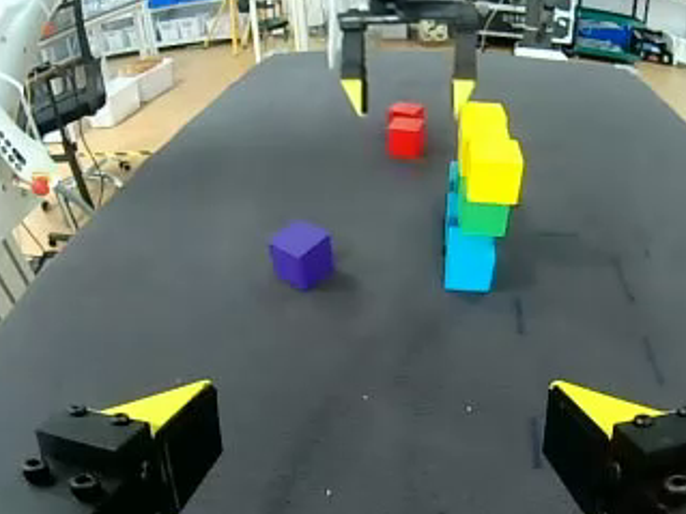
Input: After a left-right flip of the image, is the red cubes to the left or right of the purple cube at (302, 250)?
Output: Left
Input: Is the red cubes the wrong answer to 'which is more to the left in this image, the red cubes or the purple cube at (302, 250)?'
Output: Yes
